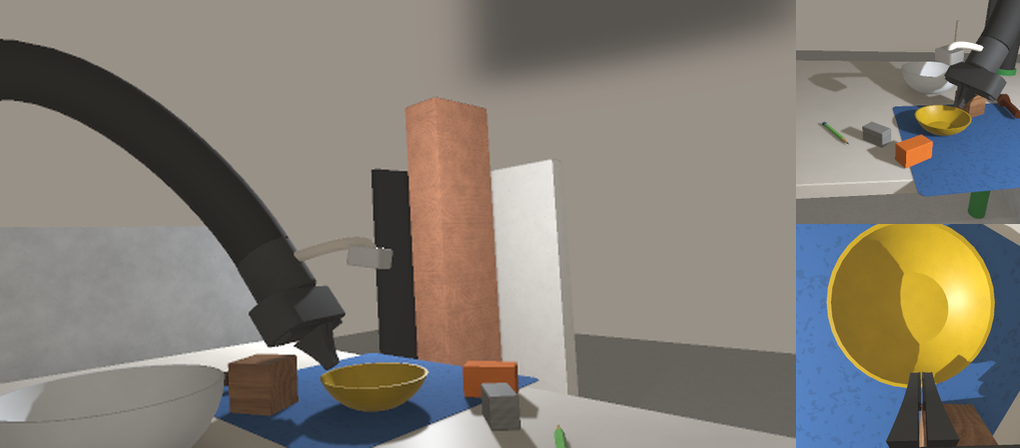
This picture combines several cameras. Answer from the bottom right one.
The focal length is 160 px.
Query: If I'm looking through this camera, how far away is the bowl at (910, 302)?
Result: 5.8 in
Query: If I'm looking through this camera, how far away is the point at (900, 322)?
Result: 5.9 in
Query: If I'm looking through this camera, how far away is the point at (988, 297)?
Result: 4.6 in
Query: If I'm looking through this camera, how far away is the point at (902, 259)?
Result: 5.3 in
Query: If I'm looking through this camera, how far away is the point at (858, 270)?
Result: 5.0 in
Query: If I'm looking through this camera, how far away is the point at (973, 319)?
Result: 5.1 in
